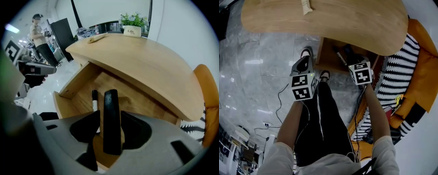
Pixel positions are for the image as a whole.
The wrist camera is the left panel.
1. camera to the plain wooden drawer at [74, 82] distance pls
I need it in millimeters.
Estimated at 168 mm.
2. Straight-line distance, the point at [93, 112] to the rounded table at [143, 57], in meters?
I'd say 0.160 m.
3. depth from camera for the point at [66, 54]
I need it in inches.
Roughly 36.3 in from the viewpoint.
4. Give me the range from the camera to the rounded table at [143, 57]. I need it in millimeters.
The depth is 102 mm.
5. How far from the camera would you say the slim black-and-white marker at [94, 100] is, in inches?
I'd estimate 6.5 in.
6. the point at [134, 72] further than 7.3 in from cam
No.
